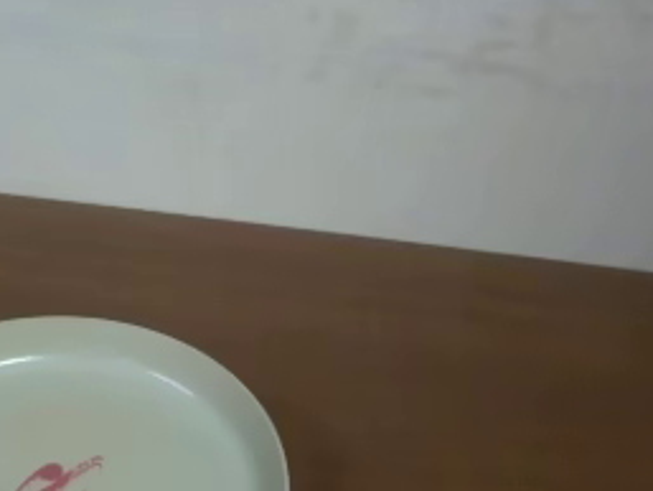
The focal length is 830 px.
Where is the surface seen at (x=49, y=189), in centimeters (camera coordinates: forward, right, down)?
(62.1, -21.6, -4.4)

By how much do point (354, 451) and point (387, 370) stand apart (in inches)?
3.21

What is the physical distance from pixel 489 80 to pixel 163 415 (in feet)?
1.160

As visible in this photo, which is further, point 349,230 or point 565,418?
point 349,230

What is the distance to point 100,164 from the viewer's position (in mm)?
616

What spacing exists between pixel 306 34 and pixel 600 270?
273 mm

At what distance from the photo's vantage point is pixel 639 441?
450 millimetres

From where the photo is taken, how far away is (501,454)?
421mm

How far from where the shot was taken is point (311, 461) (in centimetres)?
39.0

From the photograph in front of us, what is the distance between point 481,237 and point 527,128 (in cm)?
8.5

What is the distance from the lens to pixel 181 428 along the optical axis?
1.187 feet

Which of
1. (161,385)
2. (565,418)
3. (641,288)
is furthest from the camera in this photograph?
(641,288)

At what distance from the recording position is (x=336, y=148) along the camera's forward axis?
2.032 feet

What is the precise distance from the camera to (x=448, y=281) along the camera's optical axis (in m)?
0.594

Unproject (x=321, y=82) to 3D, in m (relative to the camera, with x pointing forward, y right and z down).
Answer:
(0.600, -0.007, -0.114)

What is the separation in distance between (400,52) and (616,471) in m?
0.309

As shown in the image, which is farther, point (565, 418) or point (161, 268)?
point (161, 268)

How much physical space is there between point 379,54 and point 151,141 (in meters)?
0.174

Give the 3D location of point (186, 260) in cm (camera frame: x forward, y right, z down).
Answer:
(56.3, -9.7, 1.1)

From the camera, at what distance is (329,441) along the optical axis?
1.327ft

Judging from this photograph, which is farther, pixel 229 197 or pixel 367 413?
pixel 229 197

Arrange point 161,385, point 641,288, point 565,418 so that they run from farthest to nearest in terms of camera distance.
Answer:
point 641,288 > point 565,418 > point 161,385

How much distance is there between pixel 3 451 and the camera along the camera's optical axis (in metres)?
0.331
